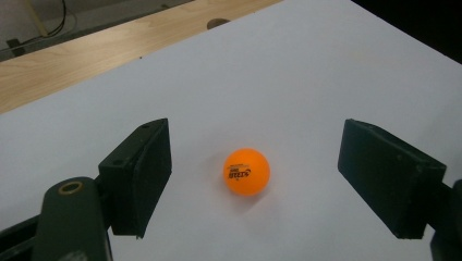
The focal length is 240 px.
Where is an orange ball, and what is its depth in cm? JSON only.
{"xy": [245, 168], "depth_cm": 18.7}
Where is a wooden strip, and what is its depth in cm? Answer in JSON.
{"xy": [36, 74], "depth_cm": 28.4}
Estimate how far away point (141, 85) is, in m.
0.268
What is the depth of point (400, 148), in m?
0.073
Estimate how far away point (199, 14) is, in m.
0.393
